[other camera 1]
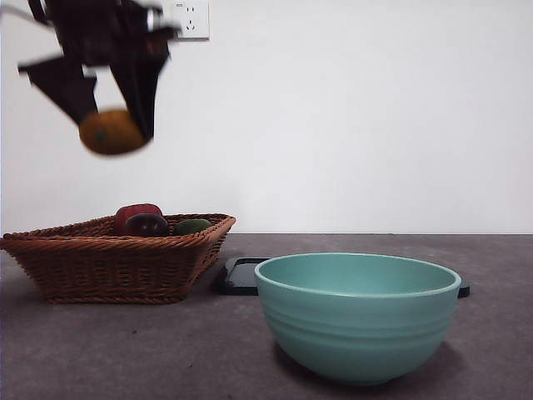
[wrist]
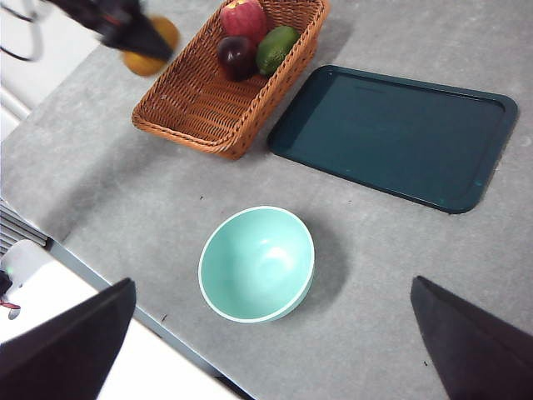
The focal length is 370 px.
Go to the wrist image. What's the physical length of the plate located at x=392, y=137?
Roughly 10.6 inches at its longest.

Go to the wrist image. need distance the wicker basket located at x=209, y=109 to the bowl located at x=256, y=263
About 10.7 inches apart.

